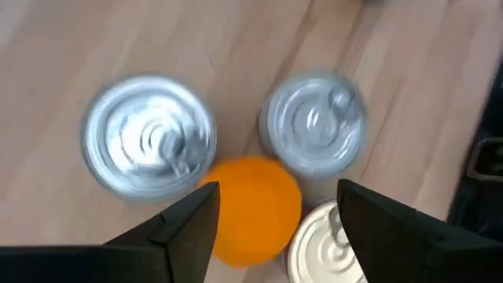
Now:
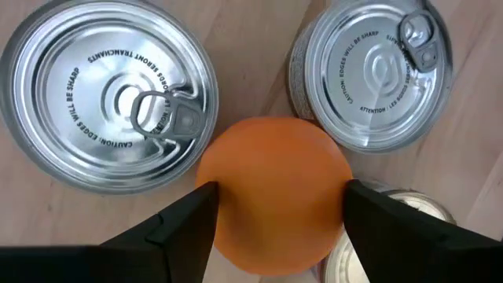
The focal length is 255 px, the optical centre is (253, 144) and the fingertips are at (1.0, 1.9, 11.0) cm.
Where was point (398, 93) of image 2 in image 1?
[333, 137]
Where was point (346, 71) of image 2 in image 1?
[295, 123]
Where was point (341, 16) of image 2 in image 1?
[290, 91]
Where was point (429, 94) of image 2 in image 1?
[355, 137]
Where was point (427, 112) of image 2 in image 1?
[354, 148]
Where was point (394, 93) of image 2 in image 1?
[331, 137]
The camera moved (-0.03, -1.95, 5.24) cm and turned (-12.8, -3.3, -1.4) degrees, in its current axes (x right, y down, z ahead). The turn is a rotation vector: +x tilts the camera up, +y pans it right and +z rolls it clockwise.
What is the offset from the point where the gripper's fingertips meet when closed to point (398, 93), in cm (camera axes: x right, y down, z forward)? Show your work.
Match in image 1: (333, 137)
Lens distortion: small
With the camera's turn undone = (333, 137) rotated by (12.8, 3.3, 1.4) degrees = (353, 80)
Parallax in x = 353 - 398 = -45 px
Pixels from centre = 353 - 253 = 100 px
Depth = (focal length * move right - pixels from centre * move ahead) / parallax = (255 * (-0.03) - 100 * 5.24) / (-45) = (-7.65 - 524) / (-45) = -531.65 / (-45) = 11.8 cm
Right of the camera = (x - centre x) * depth / focal length = (398 - 253) * 11.8 / 255 = 6.7 cm
Down from the camera = (y - centre y) * depth / focal length = (93 - 144) * 11.8 / 255 = -2.4 cm
Offset = (right, down, depth) - fingertips = (6.7, -2.4, 11.8) - (1.0, 1.9, 11.0) = (5.7, -4.3, 0.8) cm
Would the fingertips close on that exact spot? no
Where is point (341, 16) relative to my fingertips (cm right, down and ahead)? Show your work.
Match in image 1: (290, 91)
Lens distortion: small
With the camera's turn undone = (290, 91) rotated by (12.8, 3.3, 1.4) degrees = (311, 28)
Parallax in x = 311 - 341 = -30 px
Pixels from centre = 311 - 253 = 58 px
Depth = (focal length * move right - pixels from centre * move ahead) / parallax = (255 * (-0.03) - 58 * 5.24) / (-30) = (-7.65 - 303.92) / (-30) = -311.57 / (-30) = 10.4 cm
Right of the camera = (x - centre x) * depth / focal length = (341 - 253) * 10.4 / 255 = 3.6 cm
Down from the camera = (y - centre y) * depth / focal length = (16 - 144) * 10.4 / 255 = -5.2 cm
Offset = (right, down, depth) - fingertips = (3.6, -5.2, 10.4) - (1.0, 1.9, 11.0) = (2.6, -7.1, -0.6) cm
Would the fingertips close on that exact spot? no
